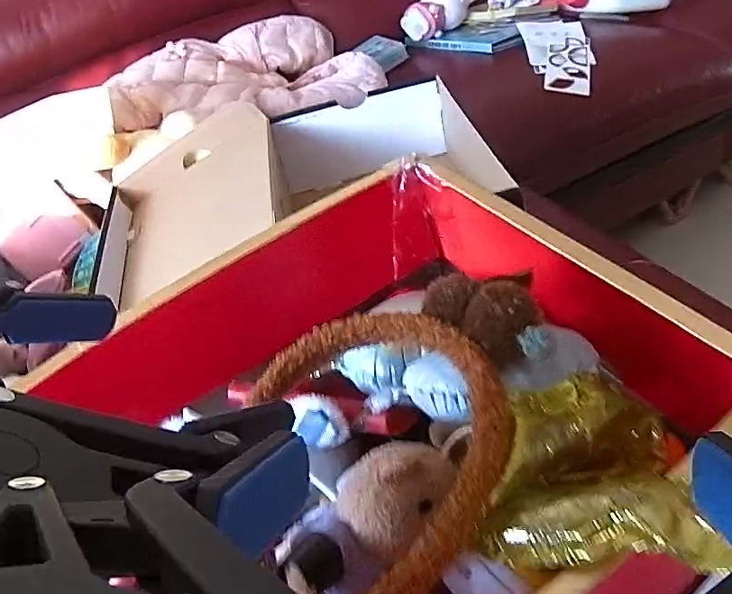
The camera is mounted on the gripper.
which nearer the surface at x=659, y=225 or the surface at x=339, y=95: surface at x=339, y=95
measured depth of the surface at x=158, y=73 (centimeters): 117.0
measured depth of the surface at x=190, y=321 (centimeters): 38.9
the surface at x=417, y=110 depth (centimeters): 85.1
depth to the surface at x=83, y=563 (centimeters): 7.0
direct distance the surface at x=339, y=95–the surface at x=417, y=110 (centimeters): 31.3
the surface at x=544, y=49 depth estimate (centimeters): 119.6
